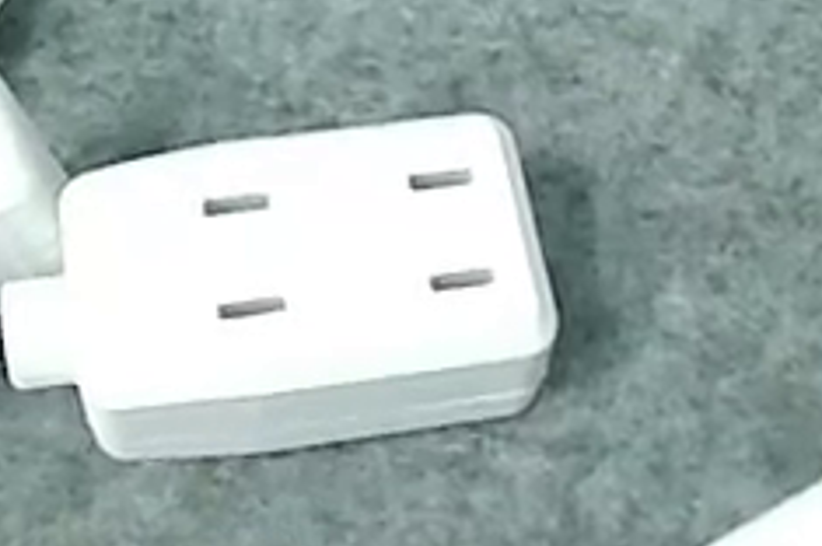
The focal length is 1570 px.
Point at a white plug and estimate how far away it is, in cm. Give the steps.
Location: (330, 285)
Endpoints: (6, 324), (545, 263)
Span in pixels = sqrt((545 - 6)^2 + (324 - 263)^2) = 542 px
Actual span: about 5.8 cm
Distance = focal length * actual span / span in pixels = 1570 * 5.8 / 542 = 16.8 cm
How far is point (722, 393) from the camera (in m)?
0.18
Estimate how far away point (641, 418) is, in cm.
18.1
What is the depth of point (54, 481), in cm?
18.9
